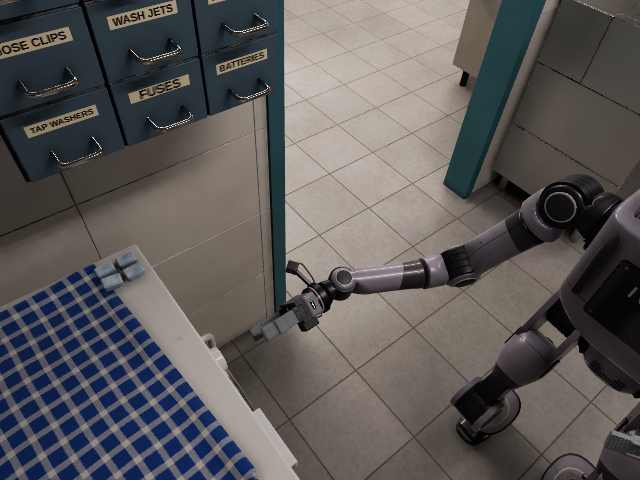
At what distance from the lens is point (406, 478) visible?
1.559m

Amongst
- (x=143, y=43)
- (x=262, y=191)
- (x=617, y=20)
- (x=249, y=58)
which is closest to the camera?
(x=143, y=43)

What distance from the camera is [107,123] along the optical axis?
742 millimetres

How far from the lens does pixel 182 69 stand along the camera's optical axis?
76.5 cm

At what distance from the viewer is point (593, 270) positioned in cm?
83.0

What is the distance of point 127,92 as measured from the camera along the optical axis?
0.731 metres

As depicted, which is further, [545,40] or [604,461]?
[545,40]

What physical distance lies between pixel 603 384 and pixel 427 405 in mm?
678

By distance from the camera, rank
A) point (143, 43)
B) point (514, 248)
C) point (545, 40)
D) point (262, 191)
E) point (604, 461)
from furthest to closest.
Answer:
1. point (545, 40)
2. point (262, 191)
3. point (604, 461)
4. point (514, 248)
5. point (143, 43)

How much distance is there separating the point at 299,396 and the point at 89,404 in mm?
1001

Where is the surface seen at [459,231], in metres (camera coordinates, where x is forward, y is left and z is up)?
(2.280, -0.652, 0.040)

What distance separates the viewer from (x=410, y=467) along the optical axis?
5.189 feet

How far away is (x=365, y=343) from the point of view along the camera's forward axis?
6.135 feet

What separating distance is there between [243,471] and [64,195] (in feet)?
2.191

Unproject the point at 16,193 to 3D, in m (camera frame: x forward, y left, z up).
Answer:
(0.948, 0.590, 0.090)

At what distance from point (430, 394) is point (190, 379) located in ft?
3.724

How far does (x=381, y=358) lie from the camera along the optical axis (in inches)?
72.12

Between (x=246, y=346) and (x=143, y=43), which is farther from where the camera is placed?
(x=246, y=346)

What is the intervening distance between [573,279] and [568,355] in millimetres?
1158

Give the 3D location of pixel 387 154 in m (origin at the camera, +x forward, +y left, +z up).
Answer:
(2.626, -0.363, 0.460)

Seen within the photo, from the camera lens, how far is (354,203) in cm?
236.8

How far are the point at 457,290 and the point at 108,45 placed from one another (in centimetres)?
170.5

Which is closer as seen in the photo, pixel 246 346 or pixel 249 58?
pixel 249 58
